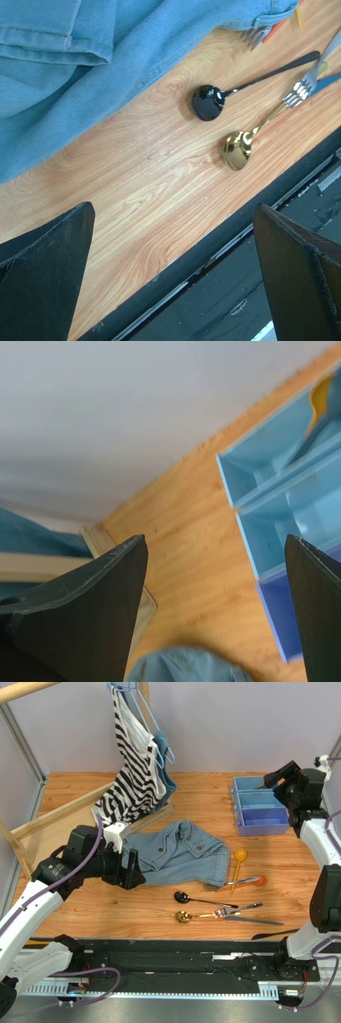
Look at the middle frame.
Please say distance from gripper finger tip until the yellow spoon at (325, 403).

About 0.234 meters straight-line.

